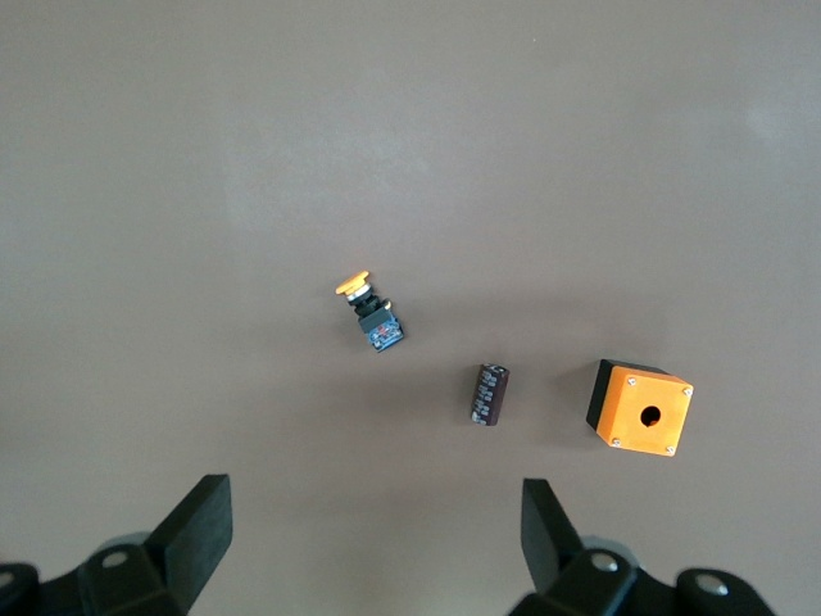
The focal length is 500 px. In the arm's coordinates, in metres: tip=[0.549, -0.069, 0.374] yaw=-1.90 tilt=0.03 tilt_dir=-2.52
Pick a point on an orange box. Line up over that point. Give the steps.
Orange box: pixel (639, 403)
Going straight down, the gripper lands at: (392, 324)
Error right in the image ≈ 0.247 m
Error up in the image ≈ -0.078 m
Image right, in the arm's axes = (cos(yaw), sin(yaw)) = (cos(-1.90), sin(-1.90)) = (-0.323, -0.946)
Image up, in the arm's axes = (-sin(yaw), cos(yaw)) = (0.946, -0.323)
Move = error right × image right + error up × image up = 0.247 × (-0.323, -0.946) + (-0.078) × (0.946, -0.323) = (-0.154, -0.208) m
Goal = tip + move = (0.549, -0.069) + (-0.154, -0.208) = (0.395, -0.277) m
Length of the move = √((-0.154)² + (-0.208)²) = 0.259 m
Lined up already (within 0.02 m)? 0.259 ≥ 0.02, so no
